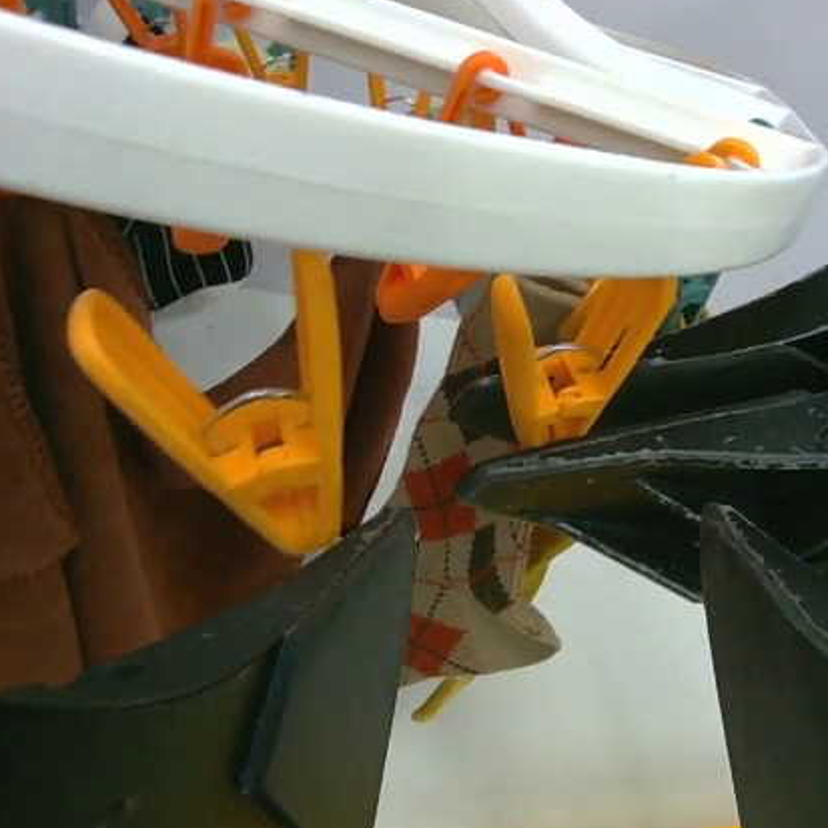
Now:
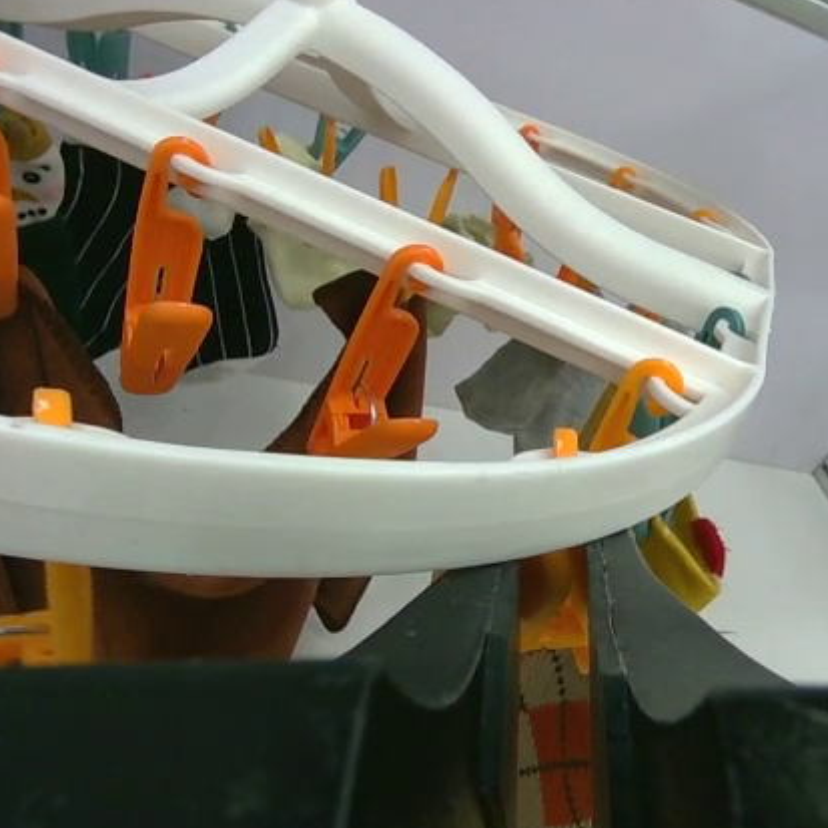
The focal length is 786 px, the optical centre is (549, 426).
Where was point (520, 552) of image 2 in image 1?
moved
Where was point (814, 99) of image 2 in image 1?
out of view
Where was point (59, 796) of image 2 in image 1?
on the gripper
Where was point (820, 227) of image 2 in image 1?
out of view
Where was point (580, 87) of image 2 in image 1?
out of view
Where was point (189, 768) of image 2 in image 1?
on the gripper
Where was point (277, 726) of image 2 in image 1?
on the gripper
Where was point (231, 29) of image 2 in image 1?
out of view
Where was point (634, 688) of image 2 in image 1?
on the gripper
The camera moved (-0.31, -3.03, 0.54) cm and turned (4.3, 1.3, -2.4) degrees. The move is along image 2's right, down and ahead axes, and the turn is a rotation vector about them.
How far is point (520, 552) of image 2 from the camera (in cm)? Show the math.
Match in image 1: it moved, so can't triangulate
Depth: about 11.3 cm
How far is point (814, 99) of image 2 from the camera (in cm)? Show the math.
Match in image 1: out of view, so can't triangulate
Depth: about 64.2 cm
